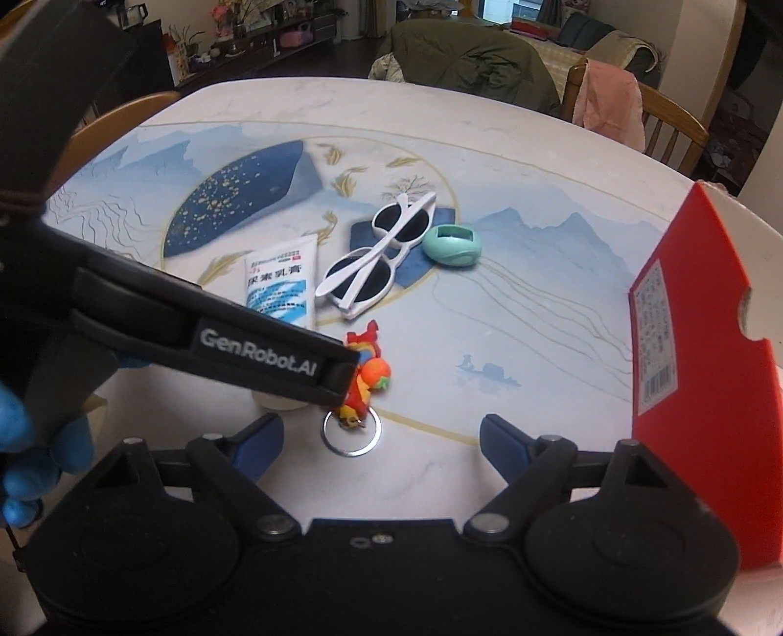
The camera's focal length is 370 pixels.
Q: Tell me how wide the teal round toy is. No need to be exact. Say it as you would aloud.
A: Four centimetres.
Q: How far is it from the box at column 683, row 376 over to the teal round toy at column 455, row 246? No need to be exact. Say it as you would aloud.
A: Sixteen centimetres.
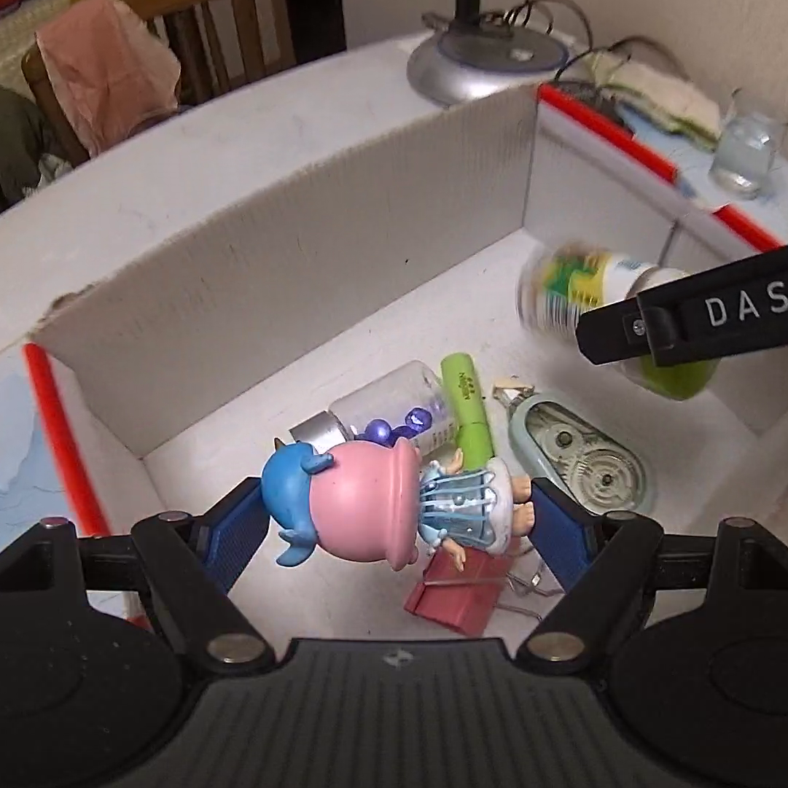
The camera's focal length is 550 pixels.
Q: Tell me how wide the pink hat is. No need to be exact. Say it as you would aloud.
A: Three centimetres.
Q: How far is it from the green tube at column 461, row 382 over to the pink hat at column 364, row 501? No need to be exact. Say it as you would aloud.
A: Fifteen centimetres.
